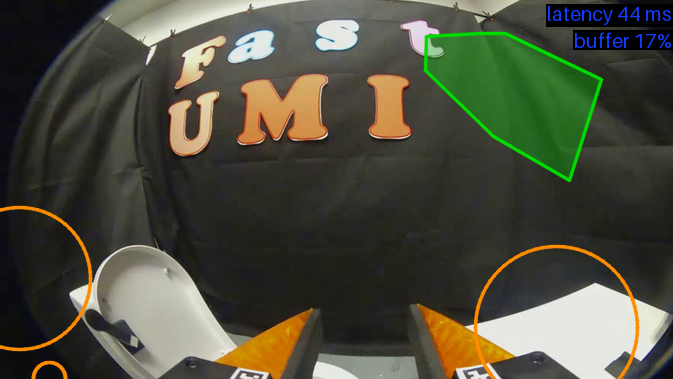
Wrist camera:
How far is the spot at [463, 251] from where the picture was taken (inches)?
36.6
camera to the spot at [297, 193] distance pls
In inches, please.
40.3
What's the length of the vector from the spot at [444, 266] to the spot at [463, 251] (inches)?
4.4
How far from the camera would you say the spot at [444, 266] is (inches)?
37.3
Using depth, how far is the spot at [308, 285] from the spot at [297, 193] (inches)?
18.9
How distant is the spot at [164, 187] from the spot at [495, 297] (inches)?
73.5
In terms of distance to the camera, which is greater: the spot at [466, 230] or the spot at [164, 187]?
spot at [164, 187]
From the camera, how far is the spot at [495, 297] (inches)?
35.3
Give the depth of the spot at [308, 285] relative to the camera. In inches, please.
41.2
